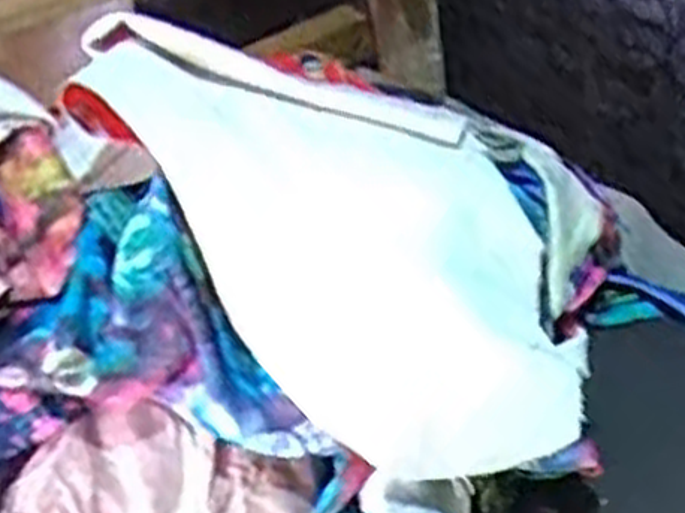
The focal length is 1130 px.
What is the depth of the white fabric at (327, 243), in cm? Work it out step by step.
Edges: (151, 17), (452, 479)
Real span ≈ 29.2 cm
Span in pixels = √((452 - 151)² + (479 - 17)²) = 551 px
Distance = focal length · real span / span in pixels = 1130 · 29.2 / 551 = 59.9 cm
